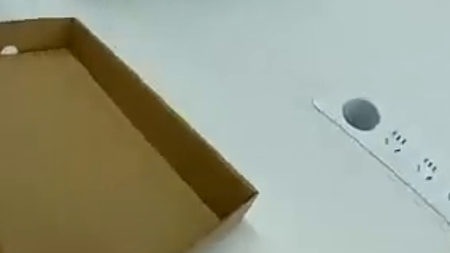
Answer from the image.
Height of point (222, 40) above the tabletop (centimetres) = 0.0
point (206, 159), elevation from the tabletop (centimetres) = 3.7
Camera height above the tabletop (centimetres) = 24.8
